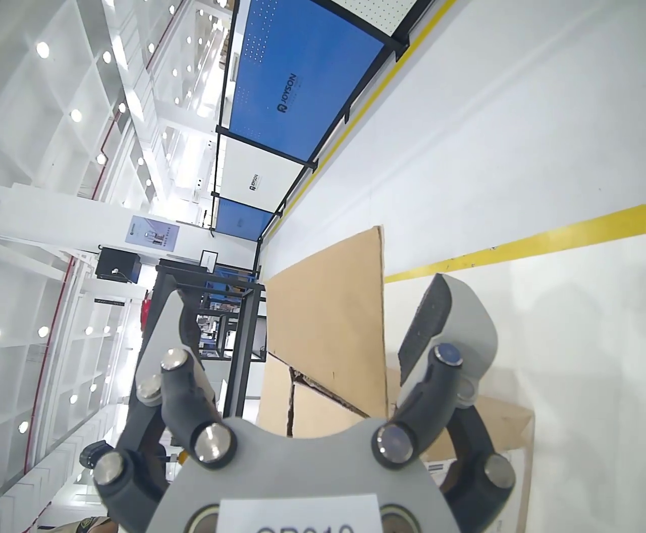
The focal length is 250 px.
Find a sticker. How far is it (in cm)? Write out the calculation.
Pixel: (339, 513)
Opposite edges: (219, 513), (379, 513)
Size in the image = 379 − 219 = 160 px
Actual size ≈ 3.3 cm
Distance from the camera = focal length × actual size / size in the image = 250 × 3.3 / 160 = 5.2 cm
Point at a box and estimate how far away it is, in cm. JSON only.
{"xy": [328, 378], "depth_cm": 18.8}
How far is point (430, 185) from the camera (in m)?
1.22
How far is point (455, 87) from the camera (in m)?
1.14
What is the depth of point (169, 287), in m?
0.93
